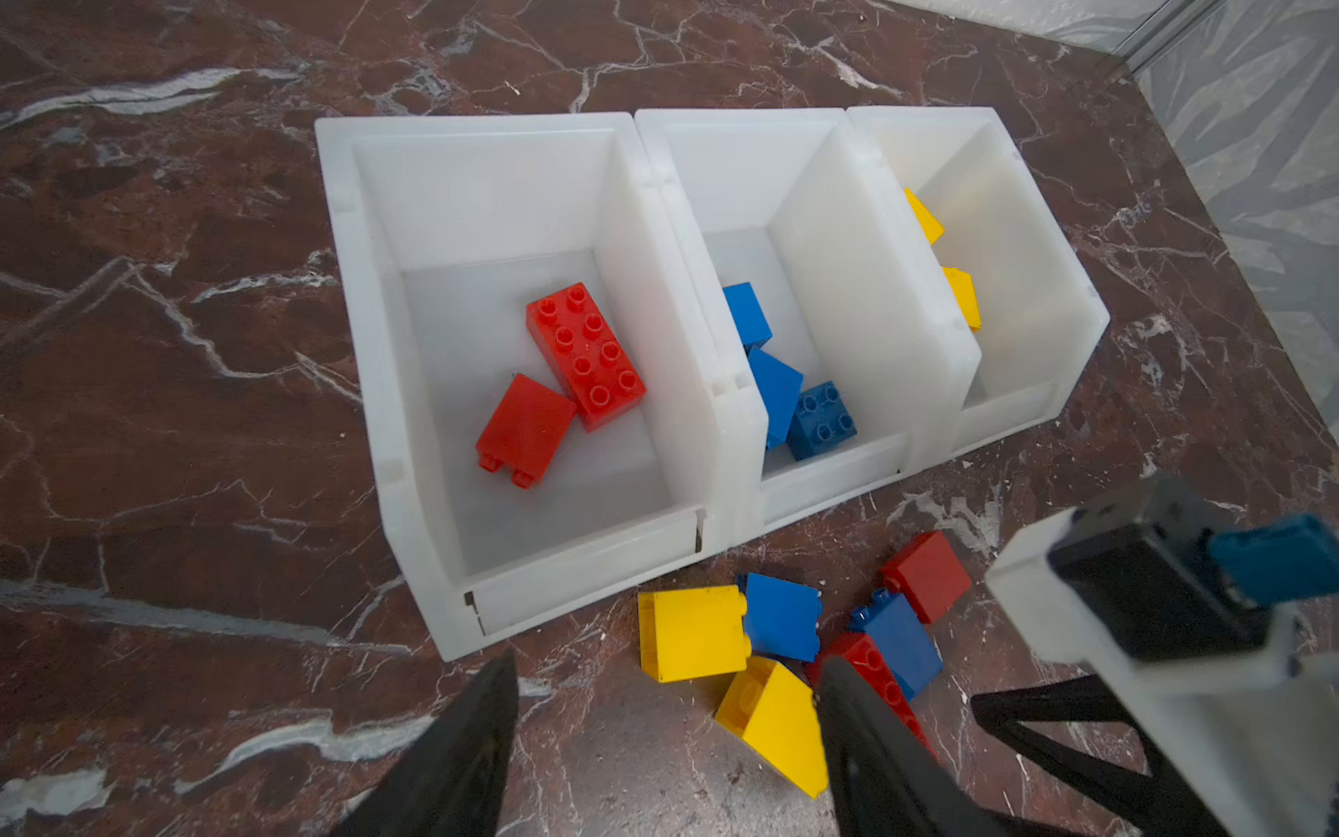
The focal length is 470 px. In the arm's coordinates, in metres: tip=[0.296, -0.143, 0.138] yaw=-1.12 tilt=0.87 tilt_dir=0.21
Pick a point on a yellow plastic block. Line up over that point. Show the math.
Yellow plastic block: at (694, 643)
Going straight down, the gripper lands at: (582, 646)
Gap right in the picture ≈ 0.042 m
Gap up in the picture ≈ 0.002 m
Picture right, in the arm's axes = (cos(yaw), sin(yaw)) = (cos(-1.12), sin(-1.12)) = (0.436, -0.900)
Picture up, in the arm's axes = (-sin(yaw), cos(yaw)) = (0.900, 0.436)
Move = gap right · picture right + gap up · picture up = 0.042 · (0.436, -0.900) + 0.002 · (0.900, 0.436) = (0.020, -0.037) m
New position = tip + move = (0.296, -0.143) + (0.020, -0.037) = (0.316, -0.180) m
Distance to move = √(0.020² + (-0.037)²) = 0.042 m
Lined up to begin with (within 0.02 m)? 0.042 ≥ 0.02, so no
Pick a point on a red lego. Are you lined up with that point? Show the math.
Red lego: at (569, 329)
Going straight down, the gripper lands at: (582, 646)
Gap right in the picture ≈ -0.018 m
Gap up in the picture ≈ 0.132 m
Picture right, in the arm's axes = (cos(yaw), sin(yaw)) = (cos(-1.12), sin(-1.12)) = (0.436, -0.900)
Picture up, in the arm's axes = (-sin(yaw), cos(yaw)) = (0.900, 0.436)
Move = gap right · picture right + gap up · picture up = -0.018 · (0.436, -0.900) + 0.132 · (0.900, 0.436) = (0.111, 0.074) m
New position = tip + move = (0.296, -0.143) + (0.111, 0.074) = (0.407, -0.069) m
Distance to move = √(0.111² + 0.074²) = 0.133 m
Lined up (within 0.02 m)? 0.133 ≥ 0.02, so no
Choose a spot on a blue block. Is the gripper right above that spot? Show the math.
Blue block: at (820, 423)
Going straight down, the gripper lands at: (582, 646)
Gap right in the picture ≈ 0.117 m
Gap up in the picture ≈ 0.101 m
Picture right, in the arm's axes = (cos(yaw), sin(yaw)) = (cos(-1.12), sin(-1.12)) = (0.436, -0.900)
Picture up, in the arm's axes = (-sin(yaw), cos(yaw)) = (0.900, 0.436)
Move = gap right · picture right + gap up · picture up = 0.117 · (0.436, -0.900) + 0.101 · (0.900, 0.436) = (0.142, -0.061) m
New position = tip + move = (0.296, -0.143) + (0.142, -0.061) = (0.438, -0.204) m
Distance to move = √(0.142² + (-0.061)²) = 0.155 m
Lined up (within 0.02 m)? 0.155 ≥ 0.02, so no
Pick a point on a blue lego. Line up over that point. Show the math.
Blue lego: at (783, 602)
Going straight down, the gripper lands at: (582, 646)
Gap right in the picture ≈ 0.094 m
Gap up in the picture ≈ 0.017 m
Picture right, in the arm's axes = (cos(yaw), sin(yaw)) = (cos(-1.12), sin(-1.12)) = (0.436, -0.900)
Picture up, in the arm's axes = (-sin(yaw), cos(yaw)) = (0.900, 0.436)
Move = gap right · picture right + gap up · picture up = 0.094 · (0.436, -0.900) + 0.017 · (0.900, 0.436) = (0.056, -0.077) m
New position = tip + move = (0.296, -0.143) + (0.056, -0.077) = (0.352, -0.220) m
Distance to move = √(0.056² + (-0.077)²) = 0.095 m
Lined up to begin with (within 0.02 m)? 0.095 ≥ 0.02, so no
